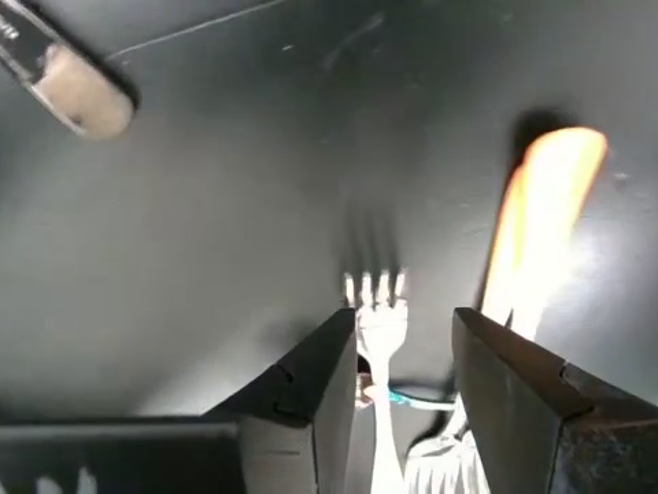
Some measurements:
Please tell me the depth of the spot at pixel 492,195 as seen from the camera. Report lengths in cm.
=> 13.5
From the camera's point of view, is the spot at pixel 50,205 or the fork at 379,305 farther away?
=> fork at 379,305
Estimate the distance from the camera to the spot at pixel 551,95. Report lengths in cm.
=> 11.6
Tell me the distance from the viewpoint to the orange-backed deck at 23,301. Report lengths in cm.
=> orange-backed deck not visible
